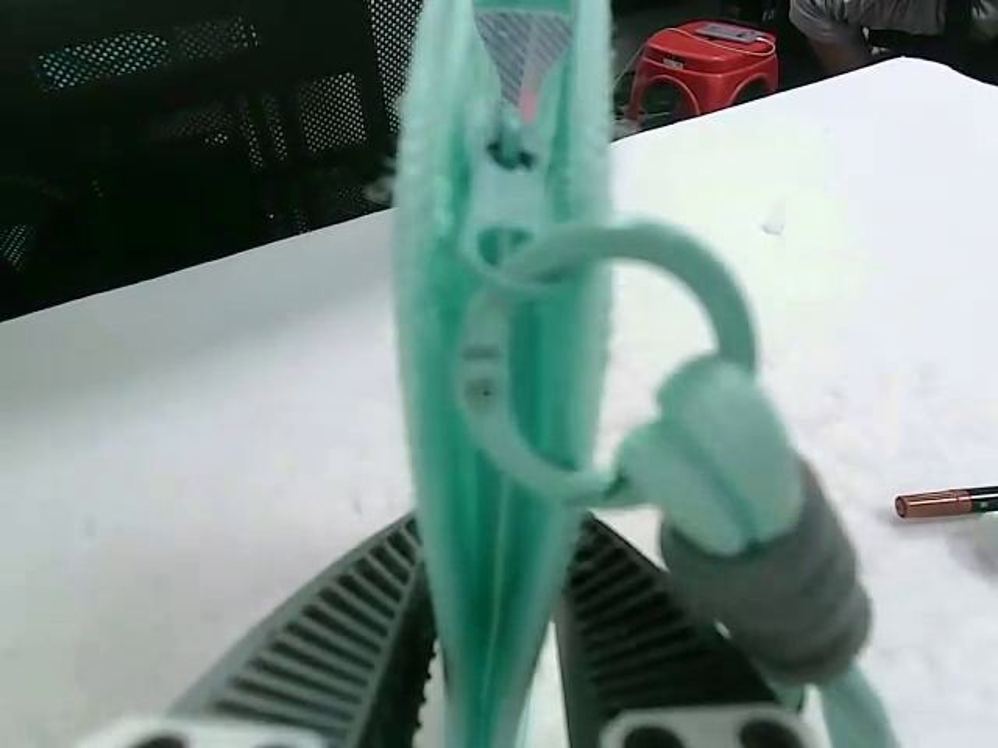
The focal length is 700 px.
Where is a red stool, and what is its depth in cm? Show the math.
Pixel: (708, 74)
Opposite edges: (634, 83), (773, 51)
Size in pixels = √((773 − 634)² + (83 − 51)²) = 143 px
Physical size ≈ 30.3 cm
Distance from the camera = focal length × physical size ÷ size in pixels = 700 × 30.3 ÷ 143 = 148.3 cm
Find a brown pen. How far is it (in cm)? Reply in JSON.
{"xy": [951, 502], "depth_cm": 26.4}
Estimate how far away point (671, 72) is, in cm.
157.6
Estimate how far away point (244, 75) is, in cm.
68.0
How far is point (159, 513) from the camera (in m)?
0.302
